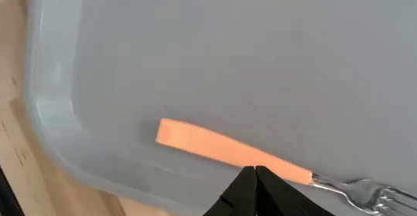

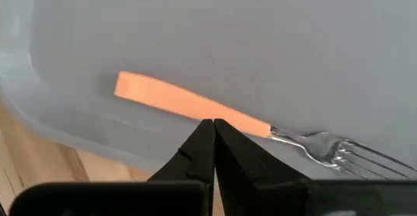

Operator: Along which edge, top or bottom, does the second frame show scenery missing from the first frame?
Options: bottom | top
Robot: bottom
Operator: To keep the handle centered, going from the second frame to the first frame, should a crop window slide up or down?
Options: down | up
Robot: down
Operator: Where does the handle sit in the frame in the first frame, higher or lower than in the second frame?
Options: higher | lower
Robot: lower
